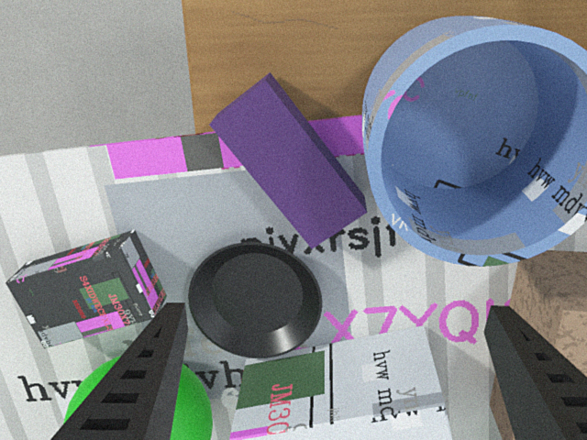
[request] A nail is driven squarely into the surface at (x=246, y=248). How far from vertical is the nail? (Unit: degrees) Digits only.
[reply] 42
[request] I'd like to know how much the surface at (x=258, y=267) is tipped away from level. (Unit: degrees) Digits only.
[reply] 0
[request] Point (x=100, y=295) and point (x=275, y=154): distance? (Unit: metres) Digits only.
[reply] 0.102
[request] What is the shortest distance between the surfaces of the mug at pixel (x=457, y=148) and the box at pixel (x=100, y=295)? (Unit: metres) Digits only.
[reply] 0.111
